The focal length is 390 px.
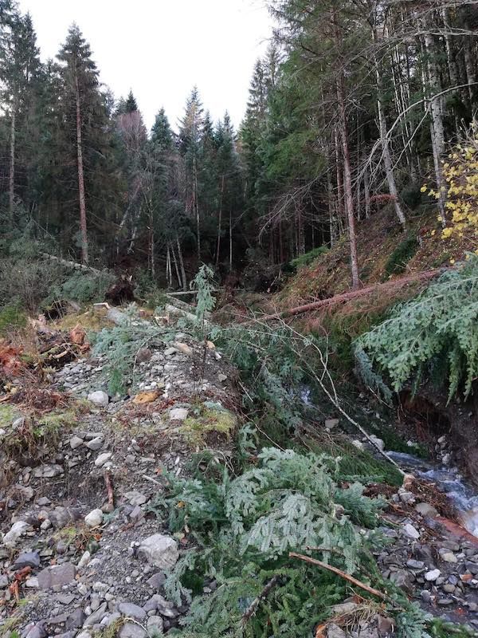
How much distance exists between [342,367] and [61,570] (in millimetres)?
4959

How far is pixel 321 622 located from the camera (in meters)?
1.91

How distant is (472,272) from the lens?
4.46 meters

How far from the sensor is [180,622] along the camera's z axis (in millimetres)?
2055

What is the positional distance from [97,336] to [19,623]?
2.65m

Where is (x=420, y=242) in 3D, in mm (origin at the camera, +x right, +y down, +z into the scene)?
(4351, -1826, 9352)

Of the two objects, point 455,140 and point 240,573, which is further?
point 455,140

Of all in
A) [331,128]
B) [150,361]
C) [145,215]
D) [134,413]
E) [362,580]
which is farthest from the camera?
[145,215]

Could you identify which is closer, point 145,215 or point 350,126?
point 350,126

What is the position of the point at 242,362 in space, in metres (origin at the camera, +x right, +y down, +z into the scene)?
(0.05, 0.55, 4.91)

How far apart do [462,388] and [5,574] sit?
4.93m

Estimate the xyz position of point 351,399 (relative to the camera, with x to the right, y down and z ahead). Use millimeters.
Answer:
(1698, 1218, 5867)

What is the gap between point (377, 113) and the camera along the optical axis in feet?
41.3

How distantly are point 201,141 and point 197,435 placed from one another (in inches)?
1182

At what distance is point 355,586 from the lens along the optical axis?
2104 millimetres

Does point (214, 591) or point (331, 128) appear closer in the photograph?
point (214, 591)

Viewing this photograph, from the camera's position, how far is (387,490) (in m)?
4.08

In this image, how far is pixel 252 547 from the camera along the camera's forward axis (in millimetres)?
2299

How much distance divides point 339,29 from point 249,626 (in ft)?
31.3

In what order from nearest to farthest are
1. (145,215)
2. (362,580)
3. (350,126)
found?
1. (362,580)
2. (350,126)
3. (145,215)

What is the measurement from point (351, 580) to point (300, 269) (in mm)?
13094

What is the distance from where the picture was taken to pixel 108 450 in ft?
11.3

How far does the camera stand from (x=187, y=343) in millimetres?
5203
